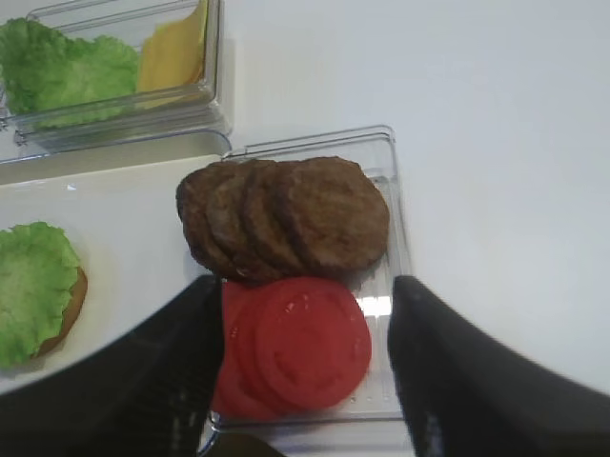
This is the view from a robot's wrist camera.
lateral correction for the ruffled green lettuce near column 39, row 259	Left.
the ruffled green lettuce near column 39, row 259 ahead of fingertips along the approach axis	24 cm.
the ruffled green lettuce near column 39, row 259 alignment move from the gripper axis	22 cm left; 11 cm down.
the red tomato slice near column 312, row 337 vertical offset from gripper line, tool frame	11 cm down.
